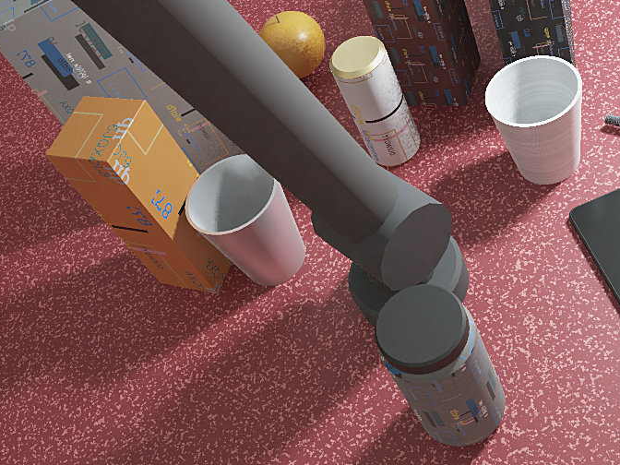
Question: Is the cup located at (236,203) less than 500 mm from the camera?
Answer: No

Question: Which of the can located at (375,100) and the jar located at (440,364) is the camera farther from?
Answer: The can

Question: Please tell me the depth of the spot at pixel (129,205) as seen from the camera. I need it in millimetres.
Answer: Approx. 769 mm

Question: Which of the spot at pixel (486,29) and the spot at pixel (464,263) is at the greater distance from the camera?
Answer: The spot at pixel (486,29)

